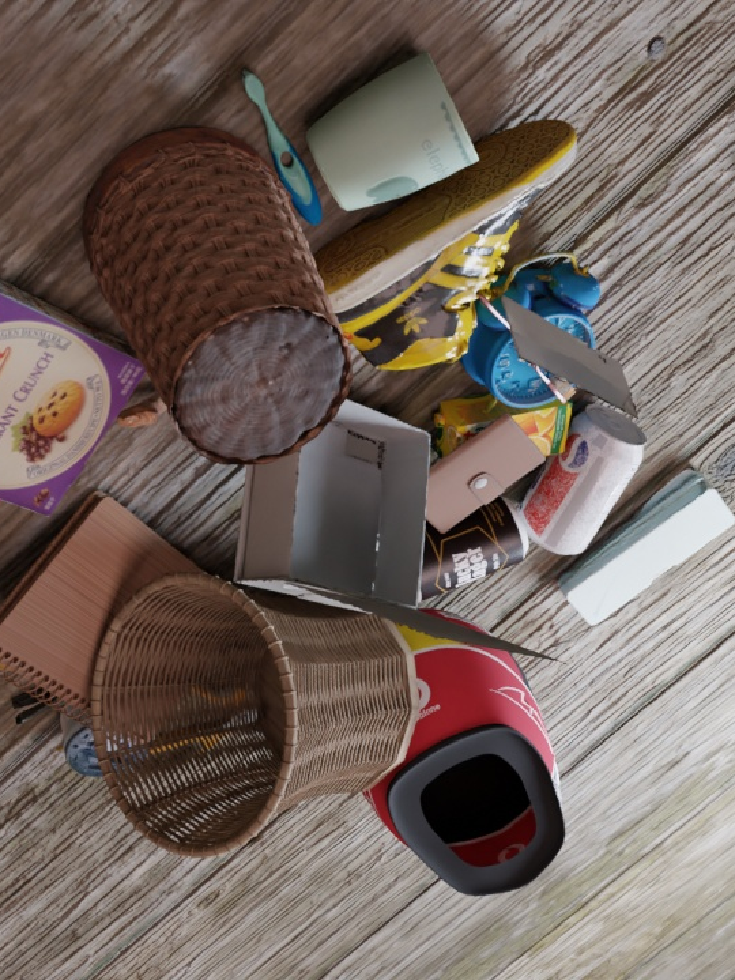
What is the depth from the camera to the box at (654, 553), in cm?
134.6
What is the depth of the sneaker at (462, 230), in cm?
97.7
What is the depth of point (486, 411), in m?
1.127
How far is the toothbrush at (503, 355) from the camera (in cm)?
101.5
